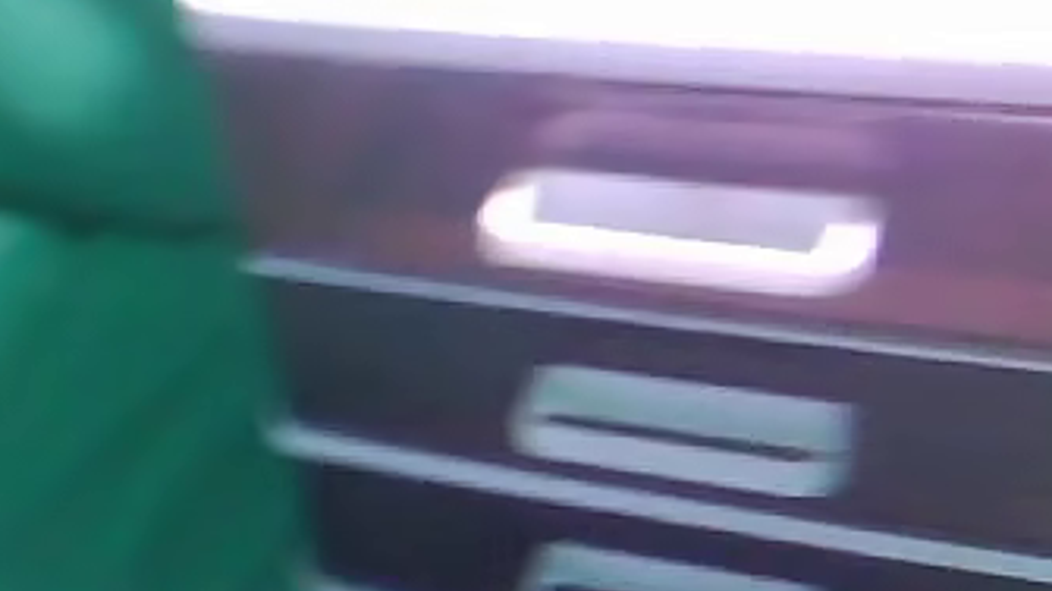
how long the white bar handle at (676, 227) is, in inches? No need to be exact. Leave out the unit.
4
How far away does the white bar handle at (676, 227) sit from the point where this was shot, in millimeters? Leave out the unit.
449
